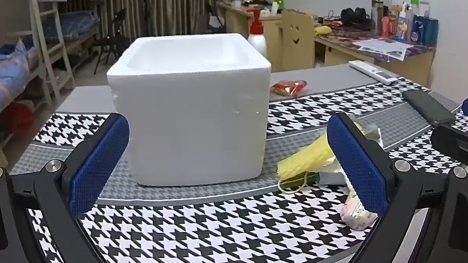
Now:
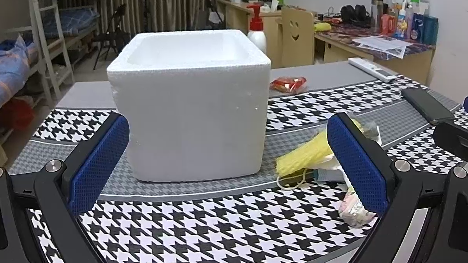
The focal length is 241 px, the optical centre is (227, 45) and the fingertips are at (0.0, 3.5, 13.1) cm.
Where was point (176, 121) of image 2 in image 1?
[175, 127]
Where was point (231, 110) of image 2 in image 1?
[231, 116]
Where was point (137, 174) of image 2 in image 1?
[137, 178]
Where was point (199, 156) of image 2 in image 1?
[200, 161]
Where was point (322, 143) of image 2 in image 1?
[323, 146]
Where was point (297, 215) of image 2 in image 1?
[299, 219]
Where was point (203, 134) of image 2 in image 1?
[203, 140]
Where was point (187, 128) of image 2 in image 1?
[187, 134]
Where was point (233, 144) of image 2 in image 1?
[232, 148]
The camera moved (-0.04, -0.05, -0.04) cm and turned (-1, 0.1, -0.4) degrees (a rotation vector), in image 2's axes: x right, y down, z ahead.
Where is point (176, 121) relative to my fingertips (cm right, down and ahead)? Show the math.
Match in image 1: (175, 127)
Lens distortion: small
Corrected for the turn = (175, 127) rotated by (1, -0.1, 0.4) degrees = (174, 122)
Shift in x = 174 − 176 = -2 px, too small to triangulate
Estimated depth ≈ 24.7 cm
Right of the camera ≈ -5.5 cm
Down from the camera ≈ 8.2 cm
From the fingertips = (right, down, depth) − fingertips = (-5.5, 8.2, 24.7) − (0.0, 3.5, 13.1) = (-5.5, 4.7, 11.6) cm
Between the fingers? no
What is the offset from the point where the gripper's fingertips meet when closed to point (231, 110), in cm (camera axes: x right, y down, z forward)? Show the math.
Match in image 1: (231, 116)
Lens distortion: small
Corrected for the turn = (231, 116) rotated by (1, -0.1, 0.4) degrees = (230, 111)
Shift in x = 230 − 231 = -1 px, too small to triangulate
Estimated depth ≈ 25.4 cm
Right of the camera ≈ 0.5 cm
Down from the camera ≈ 7.1 cm
From the fingertips = (right, down, depth) − fingertips = (0.5, 7.1, 25.4) − (0.0, 3.5, 13.1) = (0.5, 3.6, 12.3) cm
Between the fingers? no
